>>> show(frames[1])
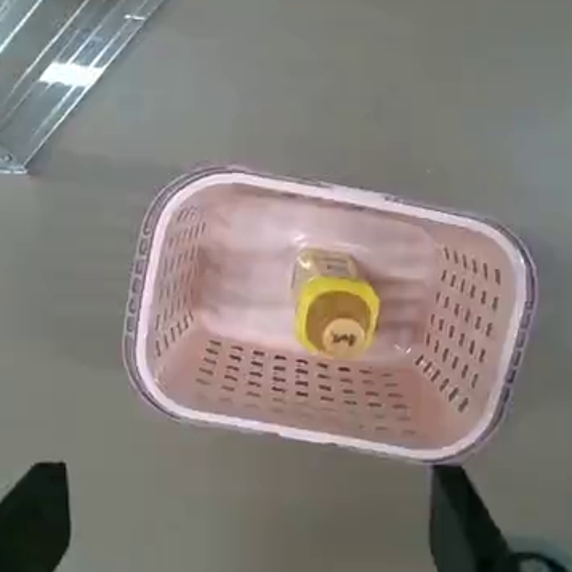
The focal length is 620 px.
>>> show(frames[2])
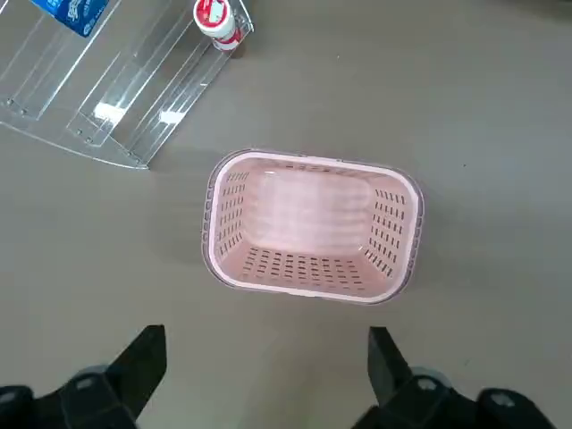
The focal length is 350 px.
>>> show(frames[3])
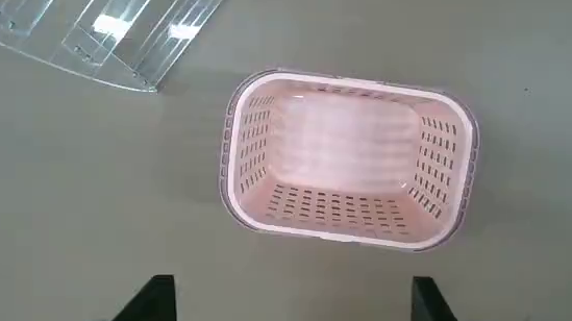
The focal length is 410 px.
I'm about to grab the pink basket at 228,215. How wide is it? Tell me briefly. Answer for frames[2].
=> About 19.7 centimetres across.
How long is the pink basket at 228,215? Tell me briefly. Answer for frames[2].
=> I make the pink basket at 228,215 about 30.0 centimetres.
